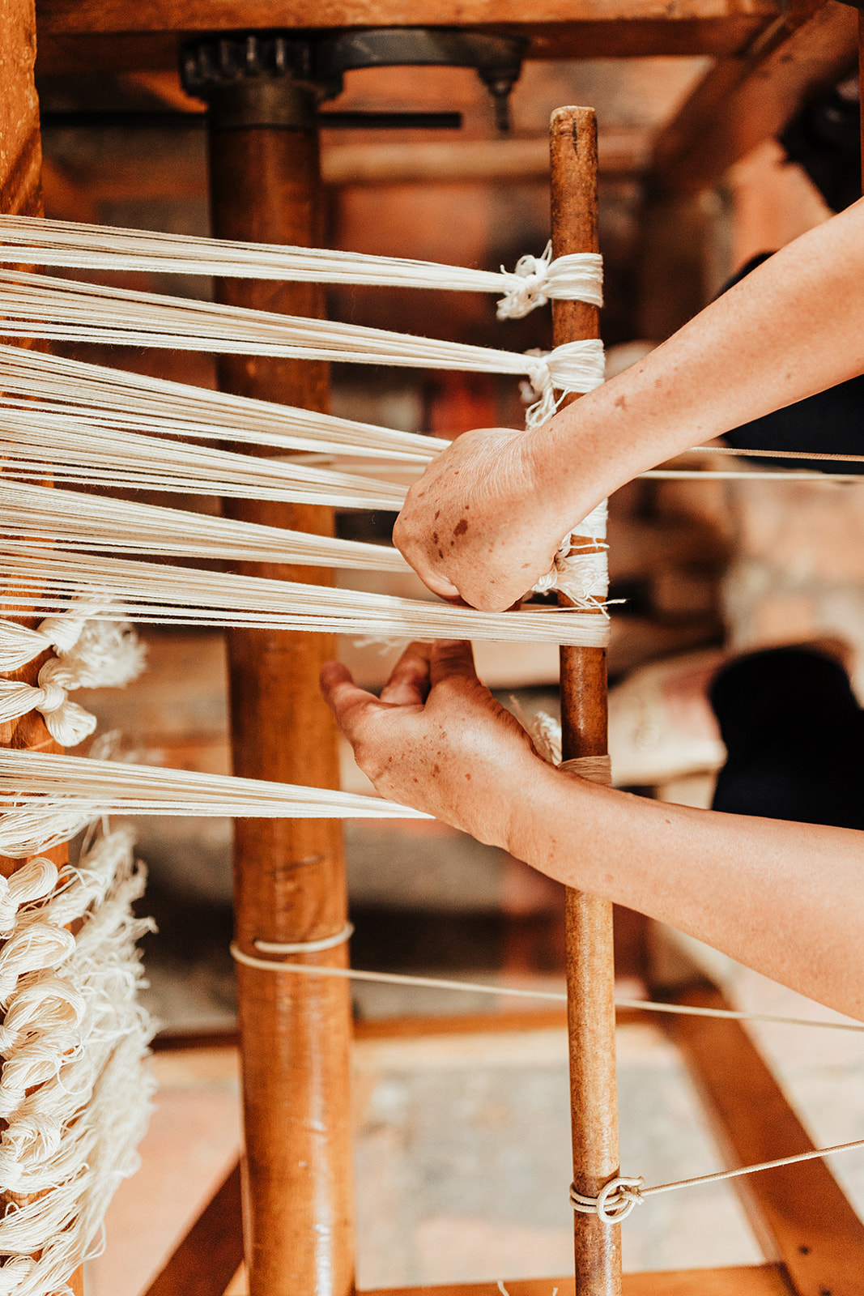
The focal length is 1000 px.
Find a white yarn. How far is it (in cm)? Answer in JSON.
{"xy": [552, 282], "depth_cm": 53.1}
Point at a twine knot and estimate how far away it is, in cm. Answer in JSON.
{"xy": [563, 376], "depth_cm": 52.5}
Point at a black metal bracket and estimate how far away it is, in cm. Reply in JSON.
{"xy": [349, 56], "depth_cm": 59.9}
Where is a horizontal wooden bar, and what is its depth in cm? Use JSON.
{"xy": [546, 26], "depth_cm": 60.4}
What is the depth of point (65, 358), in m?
0.544
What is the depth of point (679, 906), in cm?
47.6
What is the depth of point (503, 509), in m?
0.461
